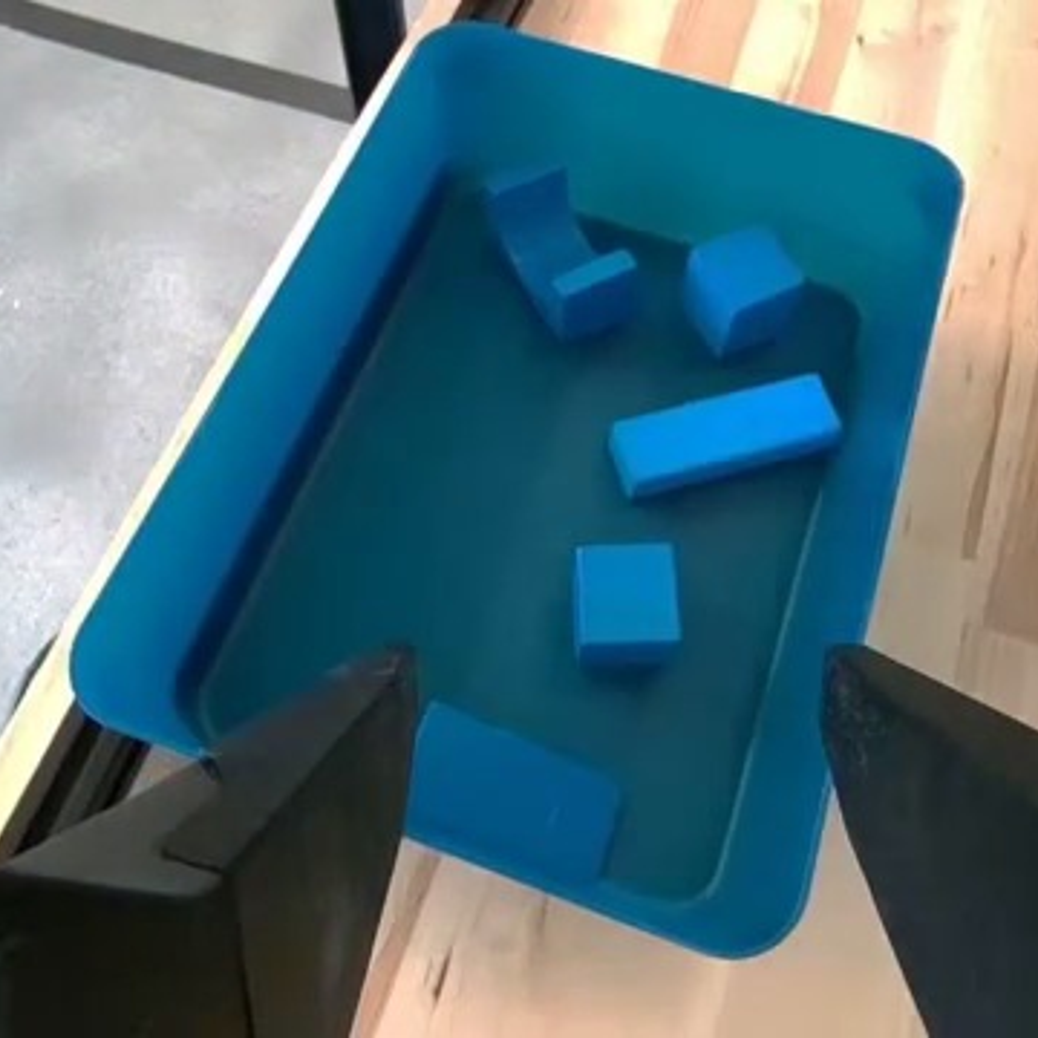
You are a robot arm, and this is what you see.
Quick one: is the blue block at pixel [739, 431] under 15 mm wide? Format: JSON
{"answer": false}
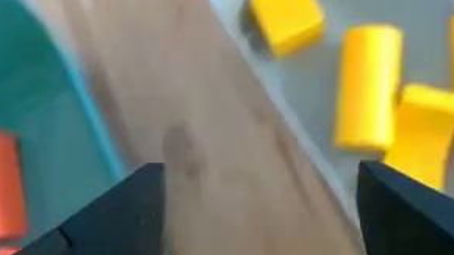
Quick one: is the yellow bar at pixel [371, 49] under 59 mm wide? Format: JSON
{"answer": true}
